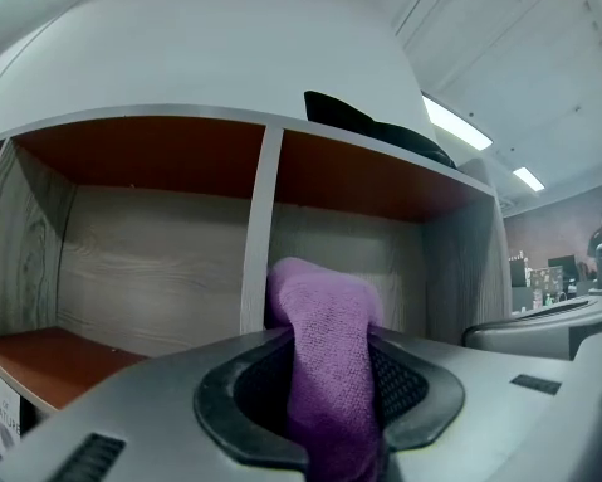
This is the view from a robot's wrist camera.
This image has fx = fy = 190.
Question: Estimate depth: the cloth located at (x=329, y=350).
Answer: 7.6 cm

Question: Is the divider located at (x=258, y=230) in excess of 6 cm from the lens? Answer yes or no.
Answer: yes

Question: 40 cm: is pixel (x=474, y=195) farther than that from the camera? Answer yes or no.
Answer: no

